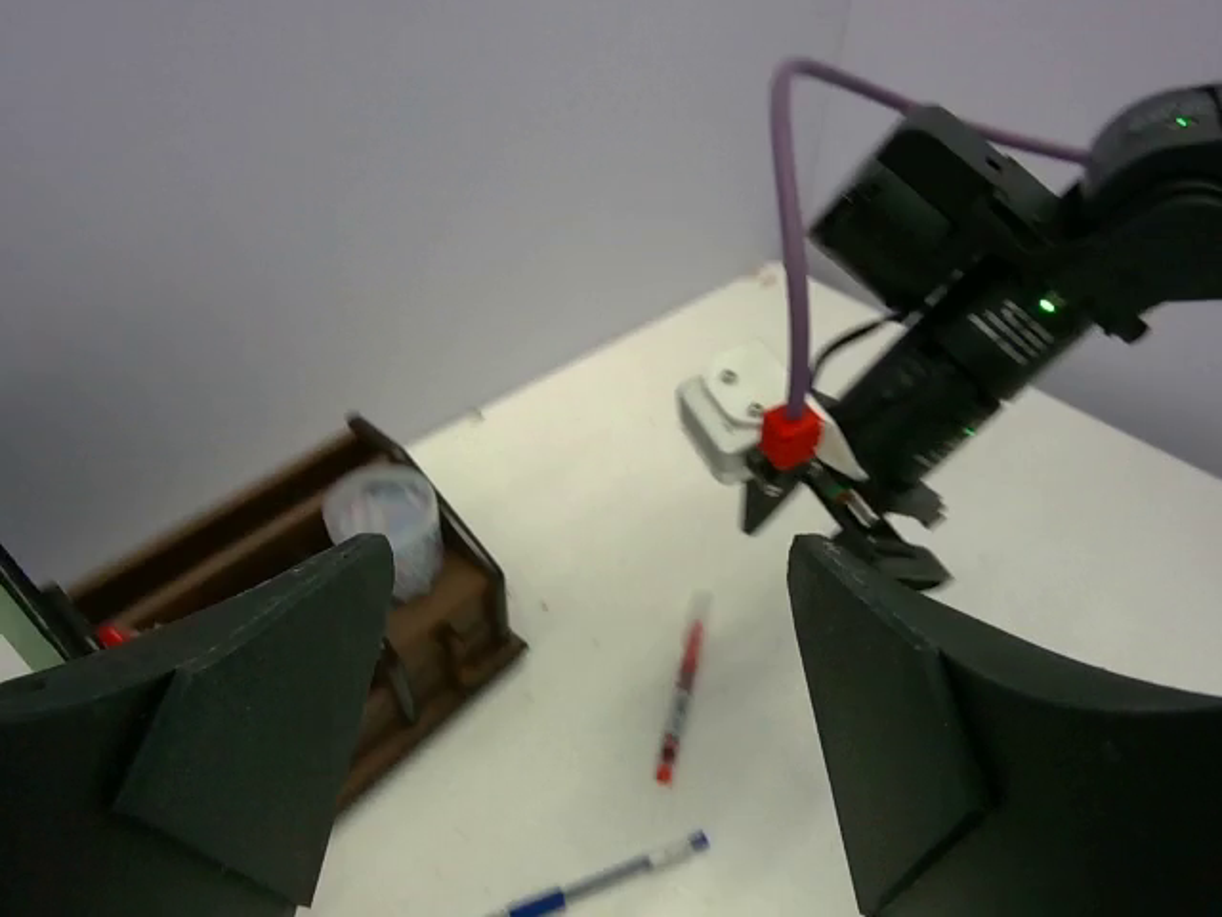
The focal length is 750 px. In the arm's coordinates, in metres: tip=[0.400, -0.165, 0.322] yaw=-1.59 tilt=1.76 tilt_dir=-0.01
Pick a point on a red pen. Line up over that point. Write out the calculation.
Red pen: at (682, 690)
Spot straight below the gripper: below the image
Error right in the image ≈ 0.053 m
Error up in the image ≈ 0.173 m
Image right, in the arm's axes = (cos(yaw), sin(yaw)) = (cos(-1.59), sin(-1.59)) = (-0.019, -1.000)
Image up, in the arm's axes = (-sin(yaw), cos(yaw)) = (1.000, -0.019)
Move = error right * image right + error up * image up = 0.053 * (-0.019, -1.000) + 0.173 * (1.000, -0.019) = (0.172, -0.056) m
Goal = tip + move = (0.400, -0.165) + (0.172, -0.056) = (0.572, -0.221) m
Distance to move = sqrt(0.172^2 + (-0.056)^2) = 0.181 m
Lined up before the move (within 0.02 m)? 0.181 >= 0.02, so no
